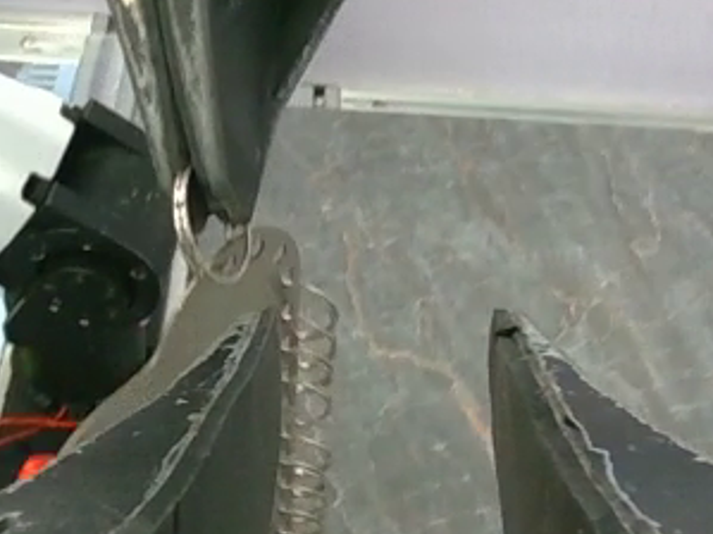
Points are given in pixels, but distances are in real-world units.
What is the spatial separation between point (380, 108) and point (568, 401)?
2.005ft

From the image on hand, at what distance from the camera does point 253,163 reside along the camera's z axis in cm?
19.6

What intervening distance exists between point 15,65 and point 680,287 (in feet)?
1.50

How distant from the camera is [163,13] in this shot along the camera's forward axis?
7.21 inches

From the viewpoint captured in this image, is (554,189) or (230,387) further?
(554,189)

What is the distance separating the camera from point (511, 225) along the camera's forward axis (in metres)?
0.64

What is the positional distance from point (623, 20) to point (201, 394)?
0.70 m

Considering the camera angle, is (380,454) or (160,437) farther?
(380,454)

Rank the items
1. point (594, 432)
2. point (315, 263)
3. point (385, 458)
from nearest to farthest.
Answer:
point (594, 432)
point (385, 458)
point (315, 263)

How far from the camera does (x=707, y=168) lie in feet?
2.28

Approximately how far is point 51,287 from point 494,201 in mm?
314

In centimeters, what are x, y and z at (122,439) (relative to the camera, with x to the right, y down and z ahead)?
(-2.2, 1.6, 9.9)

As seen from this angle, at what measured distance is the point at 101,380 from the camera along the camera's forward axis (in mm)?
488

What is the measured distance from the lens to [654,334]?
1.935ft

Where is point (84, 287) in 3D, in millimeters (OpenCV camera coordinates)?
(-110, 8, 423)

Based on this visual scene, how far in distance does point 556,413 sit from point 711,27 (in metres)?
0.72

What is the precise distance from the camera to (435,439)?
529 millimetres

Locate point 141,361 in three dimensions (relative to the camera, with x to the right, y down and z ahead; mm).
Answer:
(-100, 44, 489)

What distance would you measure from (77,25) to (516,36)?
31.8 centimetres

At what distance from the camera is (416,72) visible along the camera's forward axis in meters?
0.78

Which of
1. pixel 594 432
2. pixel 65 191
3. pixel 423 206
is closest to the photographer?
pixel 594 432

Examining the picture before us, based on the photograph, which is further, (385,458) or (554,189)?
(554,189)

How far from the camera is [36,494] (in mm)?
86
